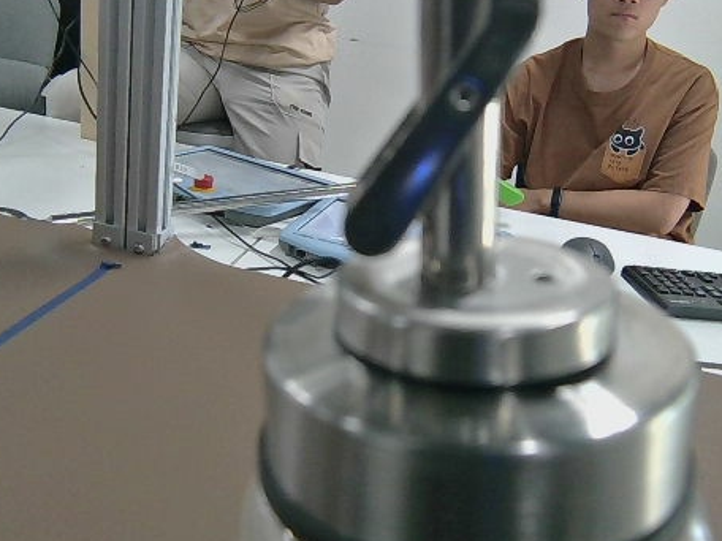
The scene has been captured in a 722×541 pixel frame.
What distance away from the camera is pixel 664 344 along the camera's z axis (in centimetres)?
20.0

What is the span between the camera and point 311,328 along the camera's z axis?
20.5cm

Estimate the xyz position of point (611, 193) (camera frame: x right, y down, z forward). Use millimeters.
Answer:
(500, -153, 1439)

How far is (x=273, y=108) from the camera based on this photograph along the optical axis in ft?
5.33

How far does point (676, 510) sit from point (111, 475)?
325 mm

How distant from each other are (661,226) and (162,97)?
109.2 cm

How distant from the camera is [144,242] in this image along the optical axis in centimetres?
66.8

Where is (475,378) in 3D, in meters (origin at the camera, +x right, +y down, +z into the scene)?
(0.027, 0.025, 0.173)

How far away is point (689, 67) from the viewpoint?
4.713 ft

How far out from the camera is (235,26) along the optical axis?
1.64 m

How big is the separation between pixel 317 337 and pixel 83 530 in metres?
0.25

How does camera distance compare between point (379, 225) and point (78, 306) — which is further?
point (78, 306)

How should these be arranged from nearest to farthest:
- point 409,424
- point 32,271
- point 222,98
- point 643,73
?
point 409,424
point 32,271
point 643,73
point 222,98

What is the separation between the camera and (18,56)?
2.45m

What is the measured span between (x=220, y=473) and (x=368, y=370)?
27.8 cm

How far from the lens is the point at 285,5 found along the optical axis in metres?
1.63

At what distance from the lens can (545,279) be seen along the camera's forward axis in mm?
191

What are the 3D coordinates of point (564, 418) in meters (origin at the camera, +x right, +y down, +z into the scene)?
(0.047, 0.034, 0.172)

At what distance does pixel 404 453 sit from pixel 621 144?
1424mm

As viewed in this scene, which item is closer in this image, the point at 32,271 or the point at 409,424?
the point at 409,424

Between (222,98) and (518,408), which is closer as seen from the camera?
(518,408)

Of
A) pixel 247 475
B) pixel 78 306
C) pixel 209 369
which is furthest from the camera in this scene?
pixel 78 306

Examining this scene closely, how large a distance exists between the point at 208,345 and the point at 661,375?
16.45 inches
